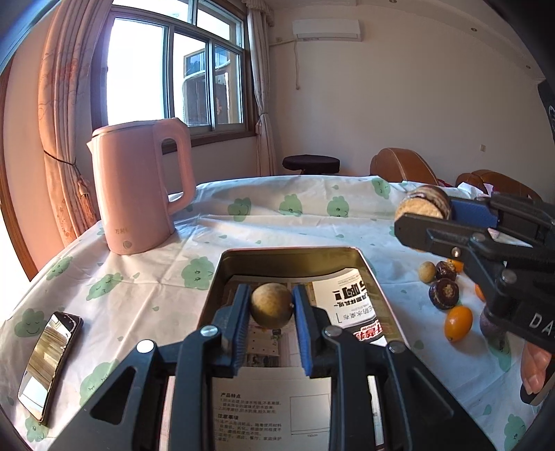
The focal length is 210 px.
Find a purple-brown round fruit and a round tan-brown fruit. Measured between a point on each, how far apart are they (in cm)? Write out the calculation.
Purple-brown round fruit: pixel (444, 290), depth ≈ 17.6 cm
Round tan-brown fruit: pixel (270, 301), depth ≈ 10.1 cm
Difference in the image plane ≈ 19.8 cm
Depth difference = 17.6 - 10.1 = 7.5 cm
Straight-line distance = √(difference in the image plane² + depth difference²) = √(19.8² + 7.5²) = 21.2 cm
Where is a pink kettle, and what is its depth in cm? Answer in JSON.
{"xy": [135, 207], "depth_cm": 28.5}
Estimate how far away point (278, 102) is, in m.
2.196
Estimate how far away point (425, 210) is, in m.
0.087
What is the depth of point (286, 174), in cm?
240.8
